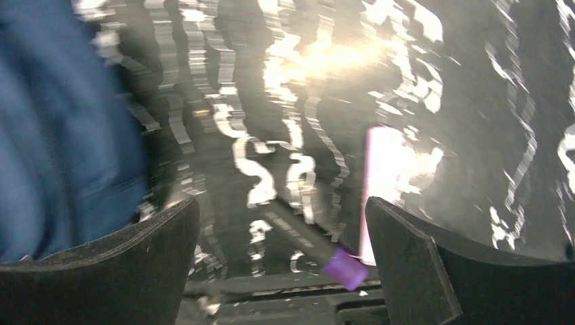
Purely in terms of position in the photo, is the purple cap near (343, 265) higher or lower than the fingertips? The purple cap near (343, 265) is lower in the photo.
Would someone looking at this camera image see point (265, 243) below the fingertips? Yes.
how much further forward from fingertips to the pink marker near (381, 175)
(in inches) Roughly 2.8 inches ahead of the tips.
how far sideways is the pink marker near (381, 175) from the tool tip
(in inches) Approximately 3.5 inches right.
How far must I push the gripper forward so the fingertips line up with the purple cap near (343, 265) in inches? About 0.5 inches, forward only.
